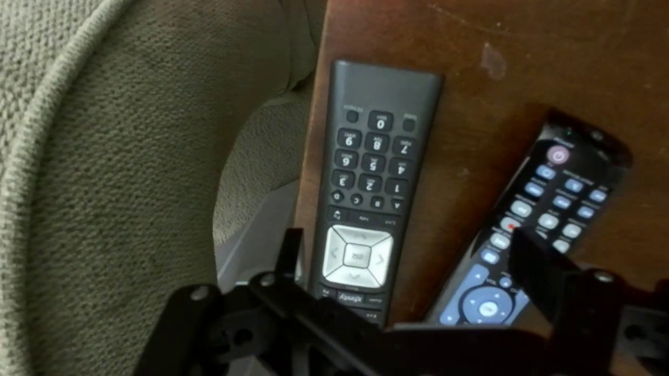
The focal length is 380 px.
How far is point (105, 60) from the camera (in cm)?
16.8
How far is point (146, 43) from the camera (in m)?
0.191
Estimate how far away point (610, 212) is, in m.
0.209
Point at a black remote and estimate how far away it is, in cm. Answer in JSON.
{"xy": [382, 101], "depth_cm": 17.1}
